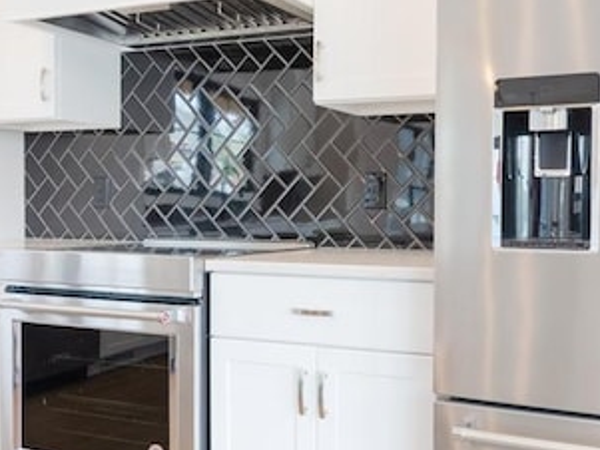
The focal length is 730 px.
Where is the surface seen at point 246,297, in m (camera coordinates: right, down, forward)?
(-0.14, 0.20, 2.10)

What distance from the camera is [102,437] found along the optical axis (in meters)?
2.34

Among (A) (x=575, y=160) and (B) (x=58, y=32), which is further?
(B) (x=58, y=32)

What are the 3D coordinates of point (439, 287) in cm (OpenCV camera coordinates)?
(31, 14, 161)

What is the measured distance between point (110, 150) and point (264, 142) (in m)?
0.78

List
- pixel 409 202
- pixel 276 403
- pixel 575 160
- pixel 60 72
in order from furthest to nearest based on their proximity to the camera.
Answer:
pixel 60 72 → pixel 409 202 → pixel 276 403 → pixel 575 160

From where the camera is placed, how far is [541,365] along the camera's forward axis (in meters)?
1.47

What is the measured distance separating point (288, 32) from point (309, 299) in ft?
3.77

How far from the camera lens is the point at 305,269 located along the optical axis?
198cm

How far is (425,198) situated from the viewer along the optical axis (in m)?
2.47

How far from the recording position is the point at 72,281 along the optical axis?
2343 millimetres

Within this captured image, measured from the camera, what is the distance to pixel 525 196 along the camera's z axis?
1.52m

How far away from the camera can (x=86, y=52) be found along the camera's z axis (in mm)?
3064

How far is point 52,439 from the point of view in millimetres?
2443

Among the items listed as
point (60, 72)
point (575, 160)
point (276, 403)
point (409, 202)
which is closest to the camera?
point (575, 160)

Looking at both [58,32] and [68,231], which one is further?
[68,231]

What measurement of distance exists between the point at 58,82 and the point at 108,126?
268mm

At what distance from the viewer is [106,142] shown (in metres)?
3.23

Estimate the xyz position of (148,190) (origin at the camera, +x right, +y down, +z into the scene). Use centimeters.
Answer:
(-60, -14, 312)

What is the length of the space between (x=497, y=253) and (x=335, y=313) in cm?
57

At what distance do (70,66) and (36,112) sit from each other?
218 millimetres

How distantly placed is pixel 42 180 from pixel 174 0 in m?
1.41

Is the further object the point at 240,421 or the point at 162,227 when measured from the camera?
the point at 162,227
